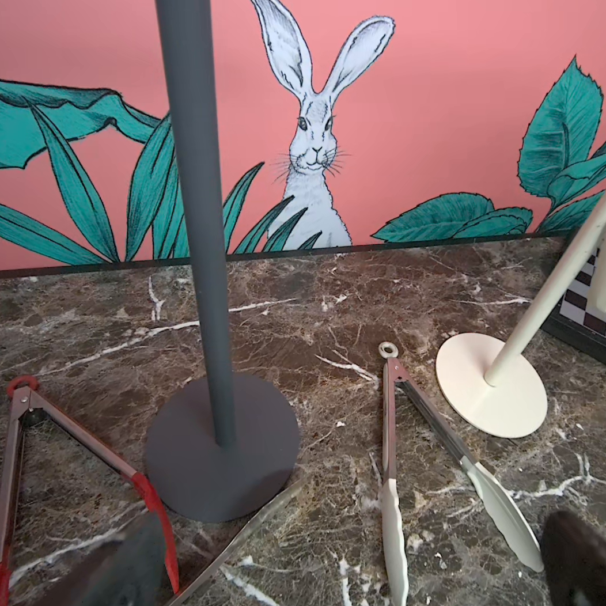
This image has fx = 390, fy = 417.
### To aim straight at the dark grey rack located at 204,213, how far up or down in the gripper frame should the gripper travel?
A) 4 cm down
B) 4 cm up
B)

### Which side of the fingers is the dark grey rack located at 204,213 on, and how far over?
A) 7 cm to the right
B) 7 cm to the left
B)

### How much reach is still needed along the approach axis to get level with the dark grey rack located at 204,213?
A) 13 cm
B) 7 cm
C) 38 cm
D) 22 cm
A)

